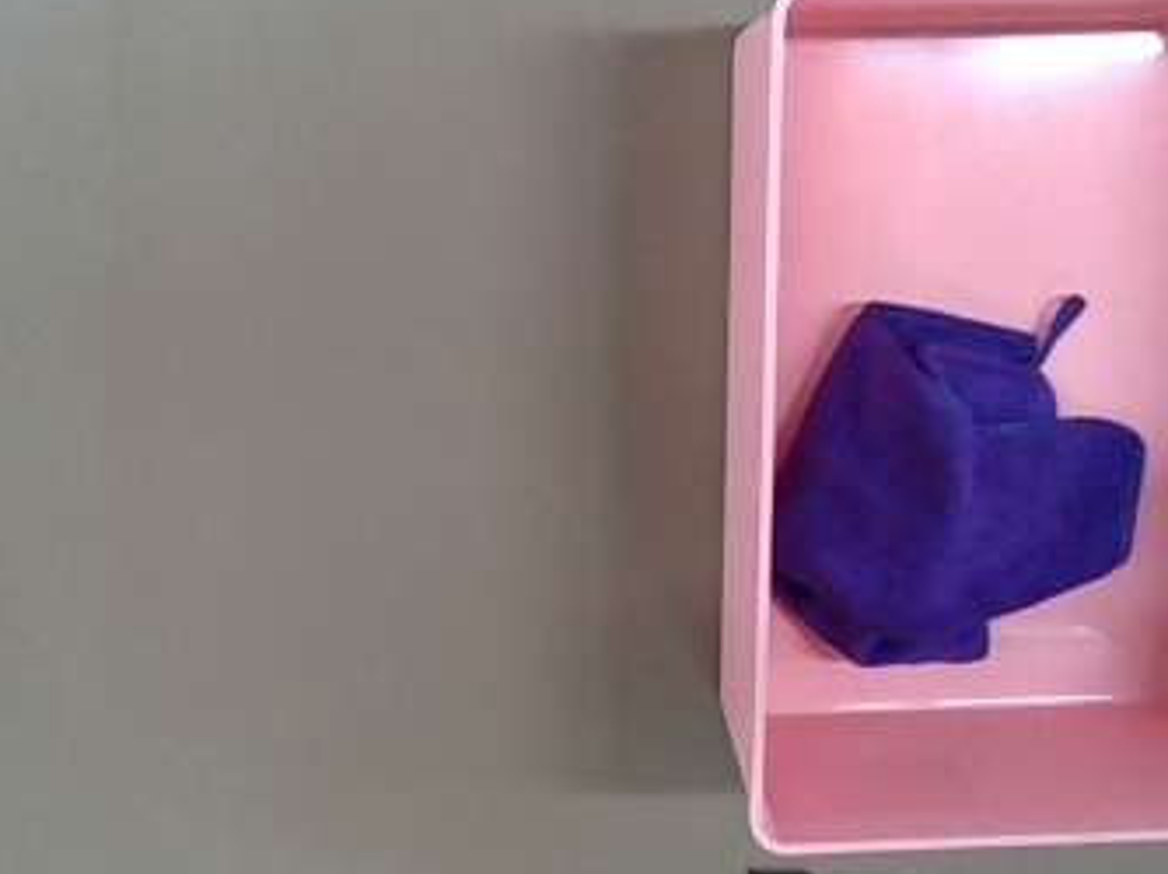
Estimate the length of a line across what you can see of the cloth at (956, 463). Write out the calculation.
Real span ≈ 14.9 cm
Edges: (954, 314), (960, 660)
Apparent span = √((960 − 954)² + (660 − 314)²) = 346 px
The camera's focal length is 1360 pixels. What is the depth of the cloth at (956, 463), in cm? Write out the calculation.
Distance from the camera = focal length × real span ÷ apparent span = 1360 × 14.9 ÷ 346 = 58.6 cm
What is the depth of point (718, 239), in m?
0.57
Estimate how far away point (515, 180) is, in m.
0.56
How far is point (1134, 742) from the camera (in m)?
0.58
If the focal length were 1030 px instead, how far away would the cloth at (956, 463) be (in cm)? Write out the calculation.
Distance from the camera = focal length × real span ÷ apparent span = 1030 × 14.9 ÷ 346 = 44.4 cm
